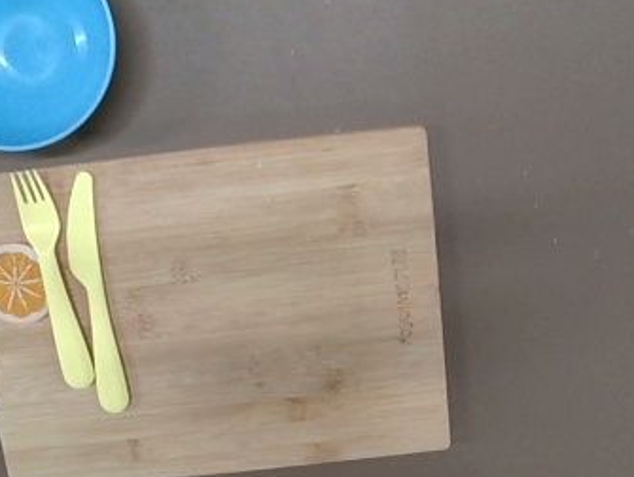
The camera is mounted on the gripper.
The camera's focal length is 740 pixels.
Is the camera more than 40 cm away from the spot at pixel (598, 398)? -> Yes.
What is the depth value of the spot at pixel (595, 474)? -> It's 56.0 cm away.
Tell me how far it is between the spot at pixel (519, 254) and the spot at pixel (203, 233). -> ~22.4 cm
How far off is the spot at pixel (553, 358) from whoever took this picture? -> About 54.2 cm from the camera.
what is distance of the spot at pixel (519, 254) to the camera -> Its depth is about 52.6 cm.
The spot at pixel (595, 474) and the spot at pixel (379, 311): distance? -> Roughly 21.4 cm in a straight line.
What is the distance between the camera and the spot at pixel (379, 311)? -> Approximately 52.0 cm.
